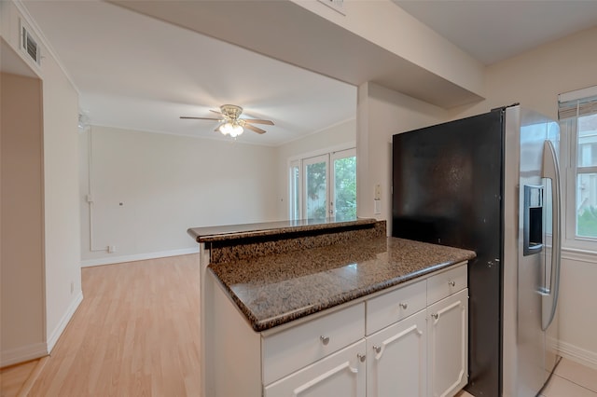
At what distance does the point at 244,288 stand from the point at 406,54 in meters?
1.71

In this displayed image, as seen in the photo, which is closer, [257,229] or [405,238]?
[257,229]

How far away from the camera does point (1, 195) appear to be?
171cm

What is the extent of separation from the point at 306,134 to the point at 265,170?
1.50m

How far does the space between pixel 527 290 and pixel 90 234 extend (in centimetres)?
561

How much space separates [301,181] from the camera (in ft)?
17.0

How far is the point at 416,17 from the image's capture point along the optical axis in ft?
5.30

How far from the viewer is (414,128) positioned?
2.20 meters

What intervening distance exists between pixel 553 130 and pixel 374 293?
1.69 meters

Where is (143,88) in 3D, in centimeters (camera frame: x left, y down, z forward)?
(173, -123, 265)

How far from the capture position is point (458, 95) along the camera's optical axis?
2.14m

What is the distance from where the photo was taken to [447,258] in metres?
1.34

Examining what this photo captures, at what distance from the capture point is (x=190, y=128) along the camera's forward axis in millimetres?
4359

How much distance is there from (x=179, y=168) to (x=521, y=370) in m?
5.31

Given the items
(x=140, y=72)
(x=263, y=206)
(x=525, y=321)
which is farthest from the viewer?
(x=263, y=206)

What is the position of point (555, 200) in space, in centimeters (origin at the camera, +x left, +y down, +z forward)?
(-160, 1, 149)

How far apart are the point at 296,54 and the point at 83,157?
14.5 ft

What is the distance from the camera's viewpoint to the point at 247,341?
2.70ft

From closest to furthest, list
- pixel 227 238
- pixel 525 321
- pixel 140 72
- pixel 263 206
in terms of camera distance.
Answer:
pixel 227 238, pixel 525 321, pixel 140 72, pixel 263 206

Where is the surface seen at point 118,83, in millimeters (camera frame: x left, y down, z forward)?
(1934, -1234, 2559)

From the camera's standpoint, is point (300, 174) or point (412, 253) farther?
point (300, 174)

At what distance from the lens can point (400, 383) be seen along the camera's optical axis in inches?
43.8

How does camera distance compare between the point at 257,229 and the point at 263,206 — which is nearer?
the point at 257,229
